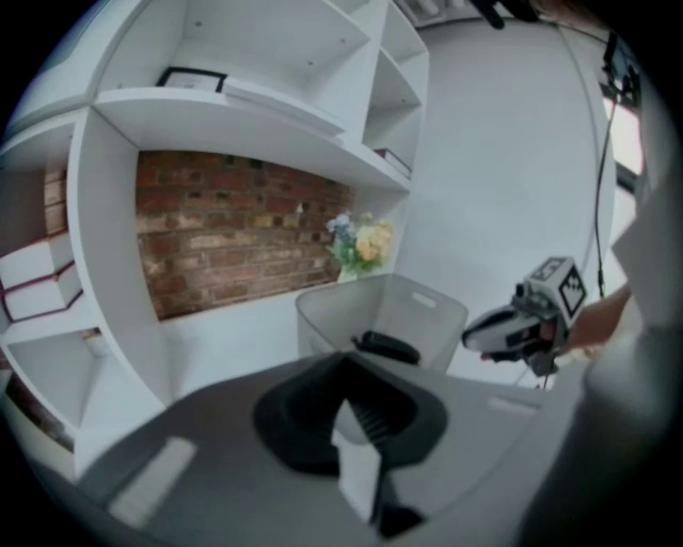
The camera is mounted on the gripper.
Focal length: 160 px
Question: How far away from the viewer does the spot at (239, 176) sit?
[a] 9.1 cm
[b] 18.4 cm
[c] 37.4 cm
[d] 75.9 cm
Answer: [c]

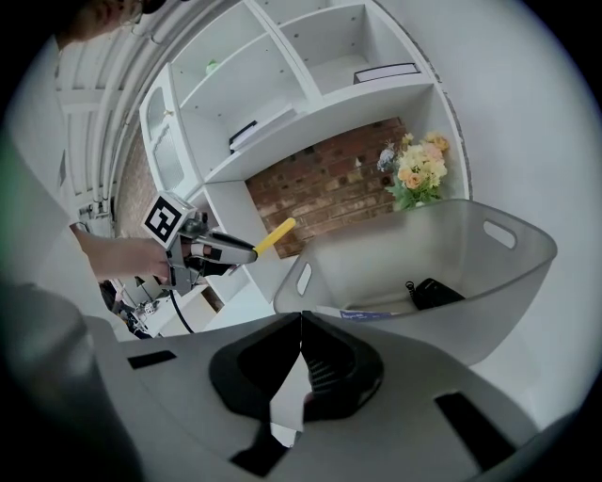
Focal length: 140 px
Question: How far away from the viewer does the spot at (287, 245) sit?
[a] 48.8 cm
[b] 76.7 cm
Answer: [b]

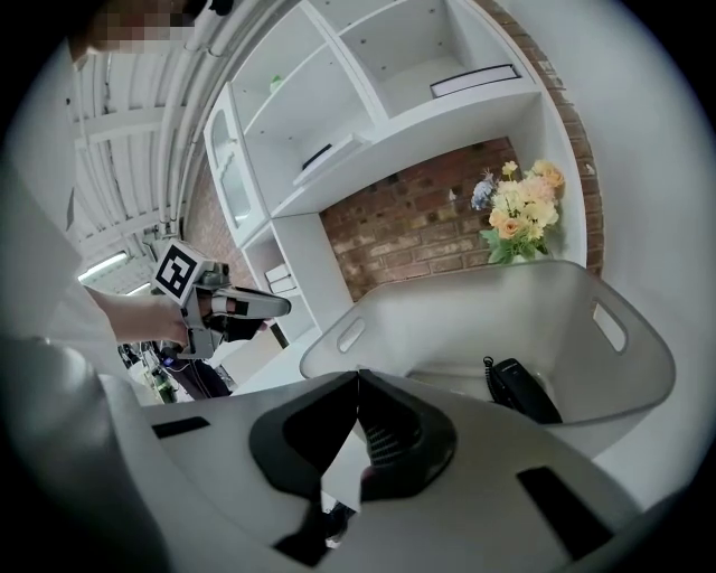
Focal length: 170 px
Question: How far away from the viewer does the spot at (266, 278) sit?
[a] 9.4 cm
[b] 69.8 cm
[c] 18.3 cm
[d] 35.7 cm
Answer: [b]

